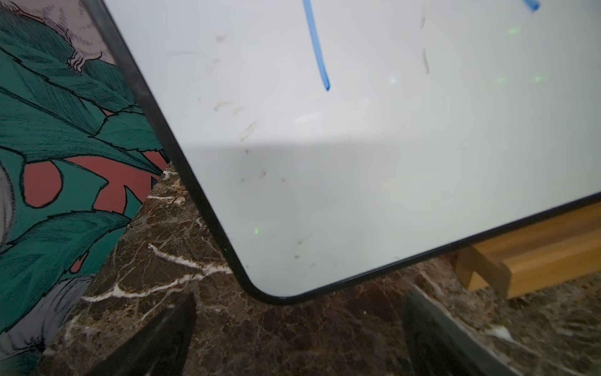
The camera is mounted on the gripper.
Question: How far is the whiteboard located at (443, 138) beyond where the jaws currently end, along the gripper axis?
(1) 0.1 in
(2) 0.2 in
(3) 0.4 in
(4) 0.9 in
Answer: (4)

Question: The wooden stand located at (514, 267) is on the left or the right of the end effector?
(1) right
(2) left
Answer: (1)

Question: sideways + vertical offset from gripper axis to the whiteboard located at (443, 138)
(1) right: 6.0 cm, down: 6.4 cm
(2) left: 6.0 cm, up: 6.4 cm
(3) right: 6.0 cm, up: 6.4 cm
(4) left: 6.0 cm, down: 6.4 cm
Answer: (3)

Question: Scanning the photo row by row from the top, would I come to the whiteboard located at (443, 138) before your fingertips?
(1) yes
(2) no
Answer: (1)

